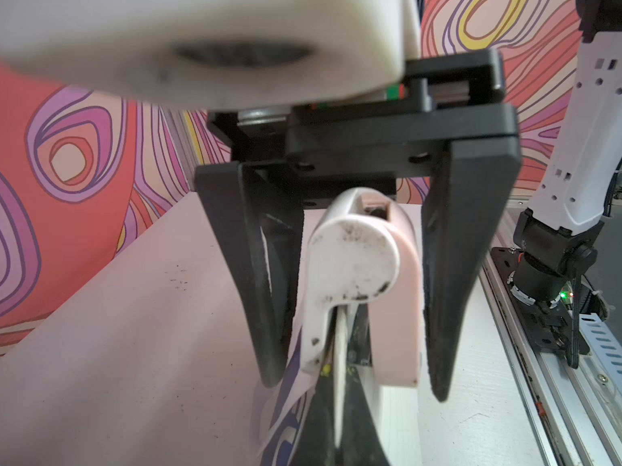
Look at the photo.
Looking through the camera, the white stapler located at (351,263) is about 8.4 centimetres away.
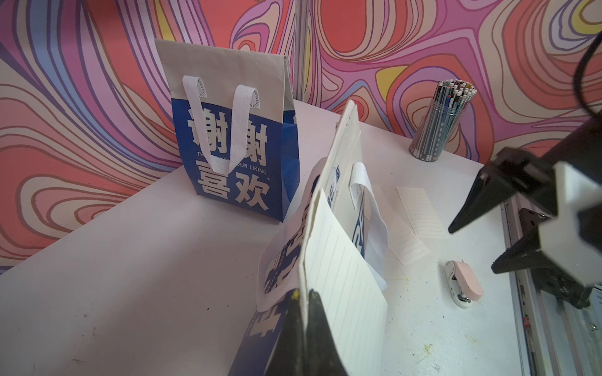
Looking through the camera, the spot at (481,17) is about 50.6 centimetres away.
